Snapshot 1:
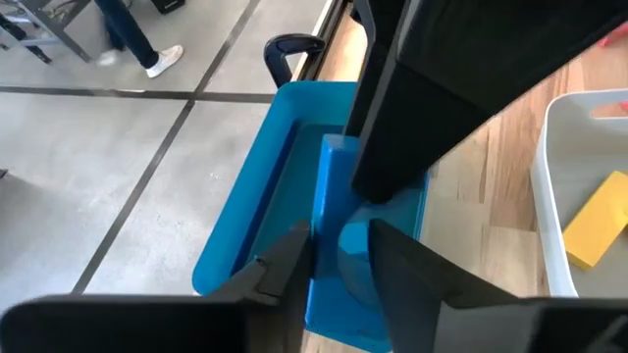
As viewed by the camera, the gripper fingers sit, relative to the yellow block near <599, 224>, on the left.
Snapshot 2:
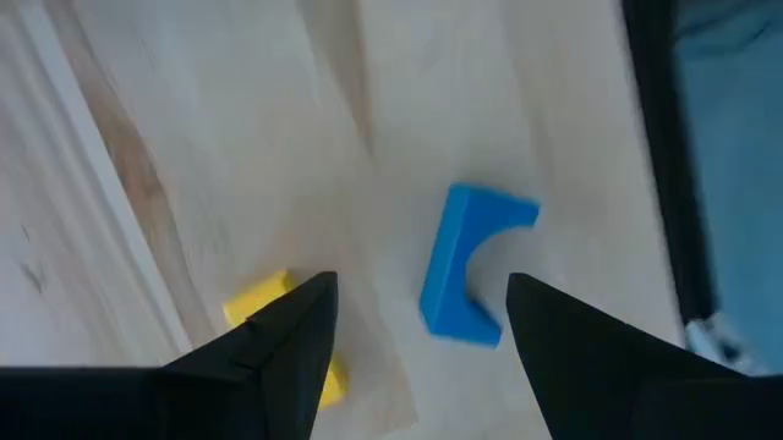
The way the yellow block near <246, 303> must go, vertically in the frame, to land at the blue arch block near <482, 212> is up.
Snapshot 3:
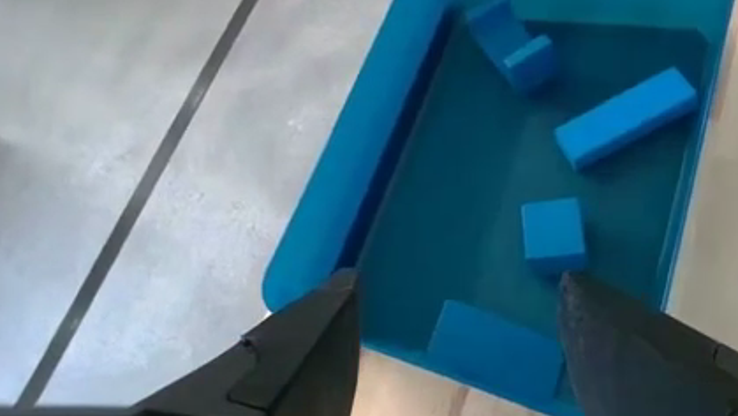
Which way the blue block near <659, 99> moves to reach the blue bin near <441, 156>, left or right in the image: left.
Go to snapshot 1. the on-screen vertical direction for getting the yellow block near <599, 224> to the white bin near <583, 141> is up
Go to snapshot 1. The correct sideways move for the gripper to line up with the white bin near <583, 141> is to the right.
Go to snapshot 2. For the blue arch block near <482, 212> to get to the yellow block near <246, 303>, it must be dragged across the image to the left.
